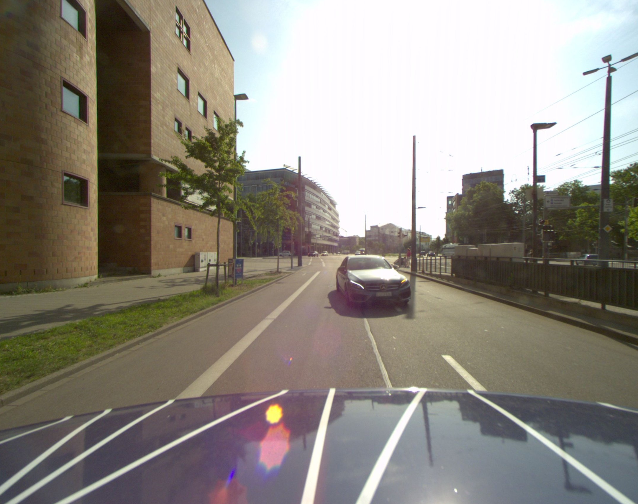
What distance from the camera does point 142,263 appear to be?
14.8 m

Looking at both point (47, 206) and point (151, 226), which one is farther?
point (151, 226)

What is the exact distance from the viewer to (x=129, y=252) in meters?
14.8

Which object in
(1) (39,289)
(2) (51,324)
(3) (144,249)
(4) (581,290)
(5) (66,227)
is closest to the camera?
(4) (581,290)

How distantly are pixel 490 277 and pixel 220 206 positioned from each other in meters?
10.2

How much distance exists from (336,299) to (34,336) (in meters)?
7.28

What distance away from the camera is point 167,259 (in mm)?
16249

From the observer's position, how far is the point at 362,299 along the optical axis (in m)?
8.03

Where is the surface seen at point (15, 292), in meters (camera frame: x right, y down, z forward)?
(-9.48, 1.29, 9.01)

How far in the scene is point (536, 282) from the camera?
667 cm

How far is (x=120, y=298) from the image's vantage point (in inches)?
375

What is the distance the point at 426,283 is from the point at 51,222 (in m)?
15.2

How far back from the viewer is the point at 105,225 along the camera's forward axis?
14.9 meters

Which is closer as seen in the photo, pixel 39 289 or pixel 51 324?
pixel 51 324

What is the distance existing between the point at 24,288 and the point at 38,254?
1.16 m

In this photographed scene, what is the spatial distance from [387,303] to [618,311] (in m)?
5.06

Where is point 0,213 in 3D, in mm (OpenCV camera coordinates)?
(-9634, -1156, 8762)

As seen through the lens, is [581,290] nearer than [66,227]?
Yes

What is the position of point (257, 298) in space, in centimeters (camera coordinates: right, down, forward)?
(-220, 175, 1008)

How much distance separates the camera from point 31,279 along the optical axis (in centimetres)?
933

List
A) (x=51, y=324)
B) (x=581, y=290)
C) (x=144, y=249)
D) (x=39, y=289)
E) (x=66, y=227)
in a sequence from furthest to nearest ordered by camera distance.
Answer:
(x=144, y=249) → (x=66, y=227) → (x=39, y=289) → (x=51, y=324) → (x=581, y=290)

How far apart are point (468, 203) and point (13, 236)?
85.3m

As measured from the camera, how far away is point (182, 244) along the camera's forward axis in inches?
698
